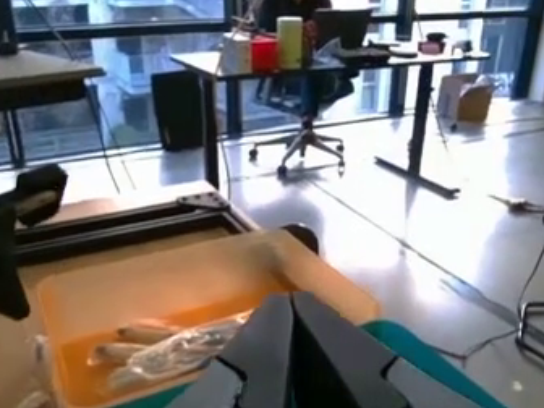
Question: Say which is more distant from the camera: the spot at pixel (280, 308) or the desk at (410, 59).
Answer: The desk at (410, 59).

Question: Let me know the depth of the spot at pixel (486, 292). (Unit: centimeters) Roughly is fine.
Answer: Around 213 cm.

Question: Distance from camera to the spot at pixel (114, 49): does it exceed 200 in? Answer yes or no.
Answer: No.

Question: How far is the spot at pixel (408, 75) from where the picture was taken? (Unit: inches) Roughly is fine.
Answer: Around 174 in.

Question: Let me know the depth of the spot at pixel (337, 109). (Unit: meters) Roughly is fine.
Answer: Around 4.32 m.

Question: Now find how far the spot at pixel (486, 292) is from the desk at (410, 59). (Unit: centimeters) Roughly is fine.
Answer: Around 124 cm.

